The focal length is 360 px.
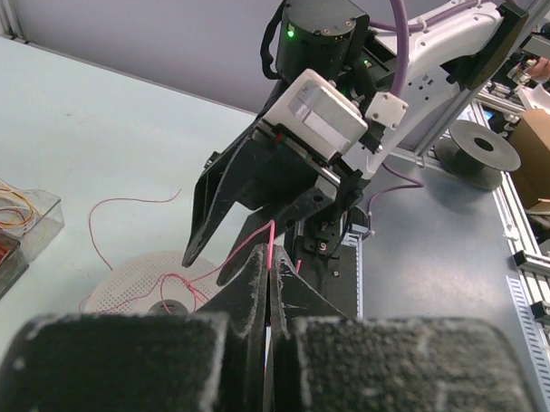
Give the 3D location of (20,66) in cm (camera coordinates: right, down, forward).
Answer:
(-53.6, -29.4, 73.7)

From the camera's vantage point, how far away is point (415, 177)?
87.2 cm

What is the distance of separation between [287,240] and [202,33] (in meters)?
0.496

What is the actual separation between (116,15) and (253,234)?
2.416ft

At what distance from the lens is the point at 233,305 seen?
8.4 centimetres

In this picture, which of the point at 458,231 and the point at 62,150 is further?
the point at 458,231

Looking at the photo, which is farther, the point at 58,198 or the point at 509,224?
the point at 509,224

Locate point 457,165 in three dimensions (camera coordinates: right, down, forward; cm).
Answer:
(47.3, -10.6, 91.8)

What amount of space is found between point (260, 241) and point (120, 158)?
1.613 feet

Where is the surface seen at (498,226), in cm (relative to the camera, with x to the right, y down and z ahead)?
(53.6, 5.0, 84.4)

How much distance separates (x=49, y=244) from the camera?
529 millimetres

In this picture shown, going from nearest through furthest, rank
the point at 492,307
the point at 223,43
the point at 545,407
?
the point at 545,407
the point at 492,307
the point at 223,43

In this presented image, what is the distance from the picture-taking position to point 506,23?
16.55 inches

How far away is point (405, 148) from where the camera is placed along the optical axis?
935 mm

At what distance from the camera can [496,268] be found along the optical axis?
0.757m

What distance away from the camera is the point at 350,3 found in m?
0.273

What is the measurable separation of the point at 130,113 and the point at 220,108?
202 mm

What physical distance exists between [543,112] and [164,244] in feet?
3.814

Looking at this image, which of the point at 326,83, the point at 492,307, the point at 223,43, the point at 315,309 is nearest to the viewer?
the point at 315,309

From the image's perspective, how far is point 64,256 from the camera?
525mm

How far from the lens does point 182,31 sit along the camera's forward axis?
2.565 feet

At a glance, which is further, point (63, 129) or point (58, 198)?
point (63, 129)

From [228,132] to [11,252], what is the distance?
46.9cm
